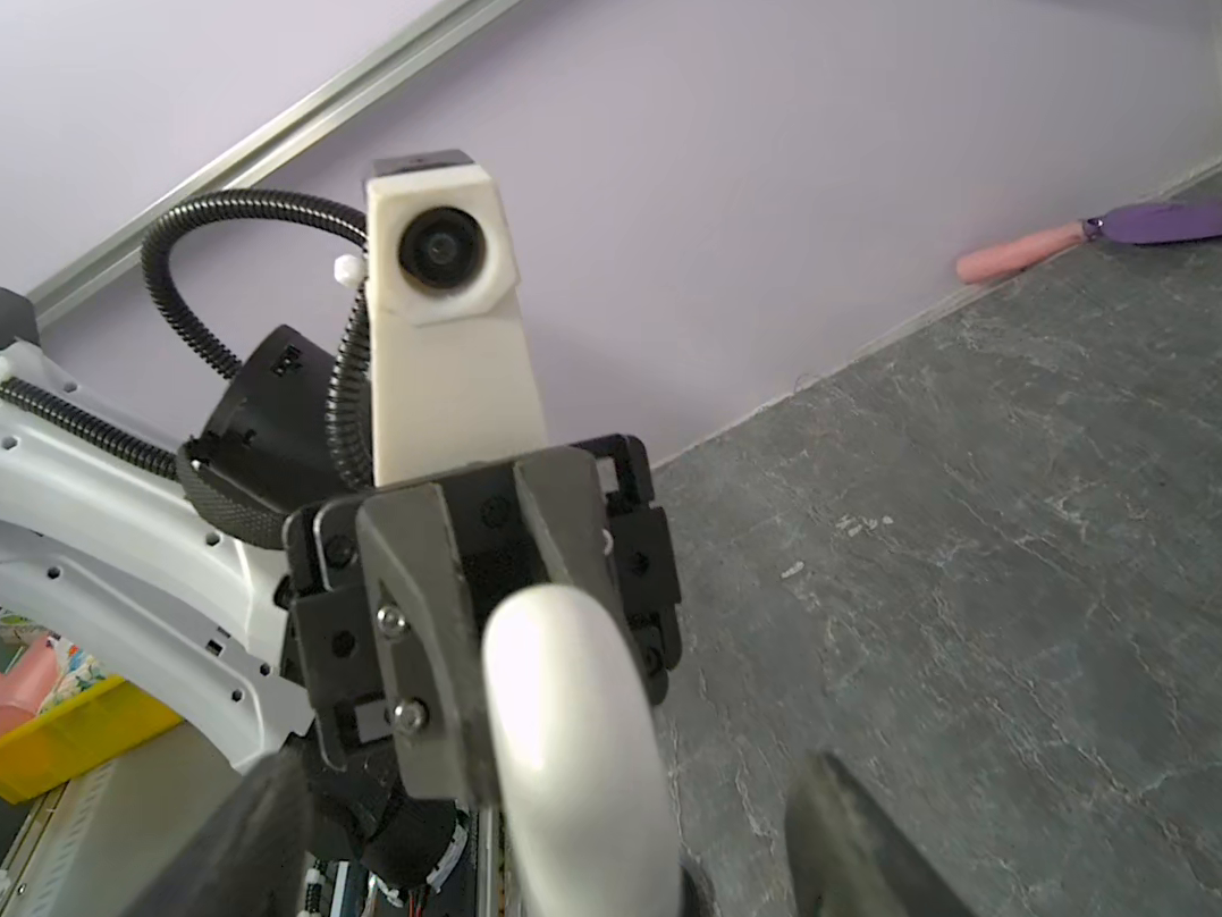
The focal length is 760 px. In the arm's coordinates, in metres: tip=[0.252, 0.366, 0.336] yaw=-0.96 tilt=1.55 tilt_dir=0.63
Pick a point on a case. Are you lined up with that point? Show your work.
Case: pixel (581, 767)
Spot straight below the gripper: (569, 833)
Gap right in the image: about 0.003 m
Gap up in the image: about 0.005 m
Image right, in the arm's axes = (cos(yaw), sin(yaw)) = (cos(-0.96), sin(-0.96)) = (0.574, -0.819)
Image up, in the arm's axes = (-sin(yaw), cos(yaw)) = (0.819, 0.574)
Move = gap right * image right + gap up * image up = 0.003 * (0.574, -0.819) + 0.005 * (0.819, 0.574) = (0.006, 0.000) m
Goal = tip + move = (0.252, 0.366) + (0.006, 0.000) = (0.258, 0.366) m
Distance to move = sqrt(0.006^2 + 0.000^2) = 0.006 m
Lined up (within 0.02 m)? 0.006 < 0.02, so yes
